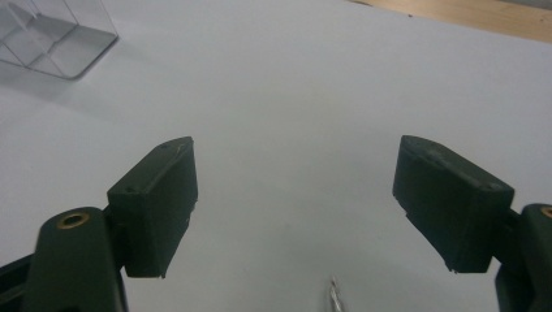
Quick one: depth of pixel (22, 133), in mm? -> 185mm
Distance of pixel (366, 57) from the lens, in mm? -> 234mm
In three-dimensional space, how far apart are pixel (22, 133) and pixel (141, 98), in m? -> 0.077m
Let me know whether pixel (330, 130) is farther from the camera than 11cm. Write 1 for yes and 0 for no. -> 1
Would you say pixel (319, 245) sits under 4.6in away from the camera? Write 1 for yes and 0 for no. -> 0
